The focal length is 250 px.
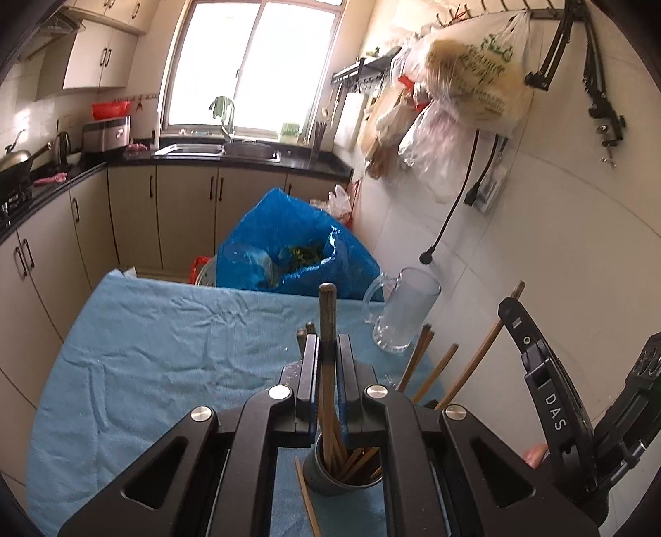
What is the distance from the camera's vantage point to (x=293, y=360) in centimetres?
40.0

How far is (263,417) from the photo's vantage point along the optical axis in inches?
2.57

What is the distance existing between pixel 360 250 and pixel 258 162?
0.810 meters

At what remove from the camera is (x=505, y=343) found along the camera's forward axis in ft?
1.332

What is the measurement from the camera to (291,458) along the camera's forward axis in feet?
0.872

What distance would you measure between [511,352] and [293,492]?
450mm

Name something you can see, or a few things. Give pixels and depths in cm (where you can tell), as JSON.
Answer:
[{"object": "glass mug", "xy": [403, 316]}, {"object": "grey cup", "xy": [331, 475]}, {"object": "blue cloth", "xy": [145, 351], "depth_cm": 31.8}]

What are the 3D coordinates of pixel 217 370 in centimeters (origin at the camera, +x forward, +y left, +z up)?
(34.4, 16.8, -14.3)

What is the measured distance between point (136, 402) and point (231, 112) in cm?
167.6

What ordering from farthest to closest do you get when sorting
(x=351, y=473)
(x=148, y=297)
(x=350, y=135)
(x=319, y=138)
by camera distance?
(x=319, y=138) → (x=350, y=135) → (x=148, y=297) → (x=351, y=473)

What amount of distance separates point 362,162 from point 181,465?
4.320 feet

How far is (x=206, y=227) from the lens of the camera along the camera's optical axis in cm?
131.8

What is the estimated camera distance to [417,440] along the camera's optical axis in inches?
2.21

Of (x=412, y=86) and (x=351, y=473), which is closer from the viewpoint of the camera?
(x=351, y=473)

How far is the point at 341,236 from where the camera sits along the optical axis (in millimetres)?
695

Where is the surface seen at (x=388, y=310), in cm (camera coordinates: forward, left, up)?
(44.9, -10.9, -6.1)

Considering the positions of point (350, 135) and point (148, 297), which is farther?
point (350, 135)

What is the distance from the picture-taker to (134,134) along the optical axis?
1.229 metres
